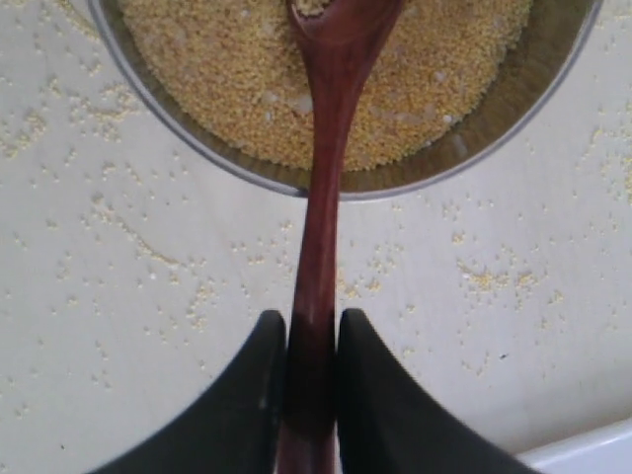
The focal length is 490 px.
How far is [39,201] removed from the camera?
184mm

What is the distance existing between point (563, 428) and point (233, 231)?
19.9cm

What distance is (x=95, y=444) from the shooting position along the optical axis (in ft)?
0.689

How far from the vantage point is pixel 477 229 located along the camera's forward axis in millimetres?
219

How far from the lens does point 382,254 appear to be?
0.214 m

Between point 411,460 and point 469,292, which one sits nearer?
point 411,460

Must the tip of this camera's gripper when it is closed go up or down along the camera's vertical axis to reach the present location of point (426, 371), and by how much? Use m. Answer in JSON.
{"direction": "down", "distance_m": 0.042}

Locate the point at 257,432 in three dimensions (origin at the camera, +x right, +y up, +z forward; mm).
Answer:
(-8, -30, 69)

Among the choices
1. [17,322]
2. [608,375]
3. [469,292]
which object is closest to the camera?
[17,322]

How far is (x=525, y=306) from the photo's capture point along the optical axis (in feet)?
0.764

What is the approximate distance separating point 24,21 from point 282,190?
115 mm

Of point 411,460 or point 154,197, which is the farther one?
point 154,197

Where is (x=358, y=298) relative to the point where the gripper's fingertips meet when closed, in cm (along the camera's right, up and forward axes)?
(2.1, -0.5, 9.7)

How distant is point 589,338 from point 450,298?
79 mm

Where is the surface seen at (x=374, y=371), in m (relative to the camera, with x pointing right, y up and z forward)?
(0.011, -0.028, 0.088)

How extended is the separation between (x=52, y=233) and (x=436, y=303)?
0.538ft

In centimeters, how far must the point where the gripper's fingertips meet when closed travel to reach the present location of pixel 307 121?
6.6

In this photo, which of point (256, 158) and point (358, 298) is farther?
point (358, 298)

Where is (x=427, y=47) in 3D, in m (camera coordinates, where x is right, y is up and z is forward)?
(0.035, 0.052, 0.151)

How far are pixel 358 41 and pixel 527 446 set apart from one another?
0.749 feet

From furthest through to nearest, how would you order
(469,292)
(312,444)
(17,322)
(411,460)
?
(469,292) > (17,322) > (312,444) > (411,460)

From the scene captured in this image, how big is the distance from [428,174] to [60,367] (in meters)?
0.166

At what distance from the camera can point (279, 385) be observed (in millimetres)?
91

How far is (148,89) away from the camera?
4.88 inches

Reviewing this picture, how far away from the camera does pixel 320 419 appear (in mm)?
98

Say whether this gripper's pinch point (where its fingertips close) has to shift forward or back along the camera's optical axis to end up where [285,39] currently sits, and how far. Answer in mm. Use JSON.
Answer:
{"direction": "forward", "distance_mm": 24}

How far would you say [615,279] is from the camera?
9.36 inches
